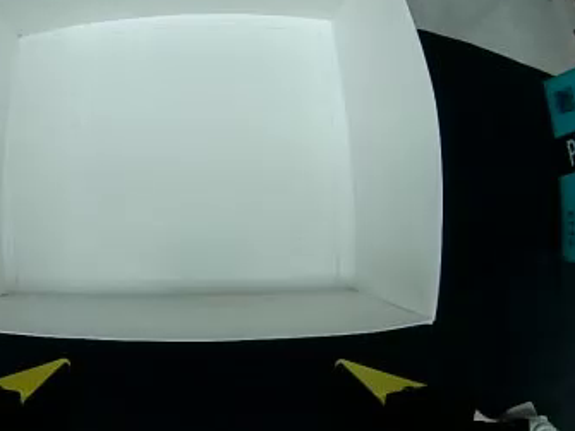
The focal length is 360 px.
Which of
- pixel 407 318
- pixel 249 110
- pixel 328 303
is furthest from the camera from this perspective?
pixel 249 110

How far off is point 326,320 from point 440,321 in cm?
22.7

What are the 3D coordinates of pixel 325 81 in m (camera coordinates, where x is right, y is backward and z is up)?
(0.045, -0.373, 0.143)

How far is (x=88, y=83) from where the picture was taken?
0.316 metres

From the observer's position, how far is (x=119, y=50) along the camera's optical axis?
0.324m

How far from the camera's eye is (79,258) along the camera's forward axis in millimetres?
308

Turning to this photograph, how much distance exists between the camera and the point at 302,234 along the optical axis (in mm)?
359

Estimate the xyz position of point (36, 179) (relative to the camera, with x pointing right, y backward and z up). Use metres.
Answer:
(-0.248, -0.300, 0.040)

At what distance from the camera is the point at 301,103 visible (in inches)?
14.38

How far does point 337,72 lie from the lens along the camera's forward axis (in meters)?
0.377

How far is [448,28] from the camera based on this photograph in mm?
425

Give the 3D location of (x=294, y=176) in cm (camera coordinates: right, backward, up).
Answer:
(0.7, -36.0, 3.9)

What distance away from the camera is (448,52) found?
0.422 m

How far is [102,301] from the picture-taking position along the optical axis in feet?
0.922

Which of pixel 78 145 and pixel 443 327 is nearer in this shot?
pixel 78 145

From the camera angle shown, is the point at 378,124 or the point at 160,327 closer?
the point at 160,327

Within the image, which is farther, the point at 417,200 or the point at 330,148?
the point at 330,148

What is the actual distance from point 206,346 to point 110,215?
6.30 inches

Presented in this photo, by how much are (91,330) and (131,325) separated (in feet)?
0.091

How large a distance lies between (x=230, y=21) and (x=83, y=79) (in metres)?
0.170

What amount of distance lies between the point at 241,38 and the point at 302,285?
0.265 meters

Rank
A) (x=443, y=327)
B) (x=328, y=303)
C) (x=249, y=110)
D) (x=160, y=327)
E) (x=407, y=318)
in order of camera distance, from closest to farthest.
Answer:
1. (x=160, y=327)
2. (x=407, y=318)
3. (x=328, y=303)
4. (x=249, y=110)
5. (x=443, y=327)

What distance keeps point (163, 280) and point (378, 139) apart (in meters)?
0.239
